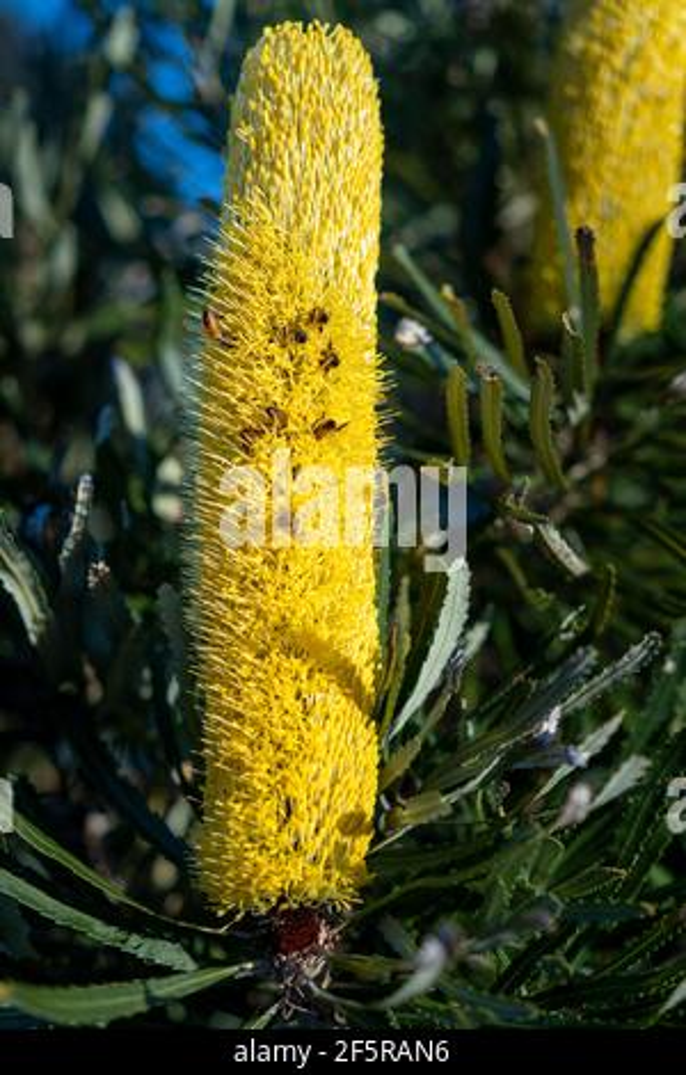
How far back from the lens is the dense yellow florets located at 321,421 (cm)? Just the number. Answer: 54.3
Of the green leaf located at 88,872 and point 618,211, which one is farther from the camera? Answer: point 618,211
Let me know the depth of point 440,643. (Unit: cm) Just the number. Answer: 59.9
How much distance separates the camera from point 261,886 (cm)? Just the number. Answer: 55.4
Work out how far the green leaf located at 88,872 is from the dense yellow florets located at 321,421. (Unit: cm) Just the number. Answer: 14.5
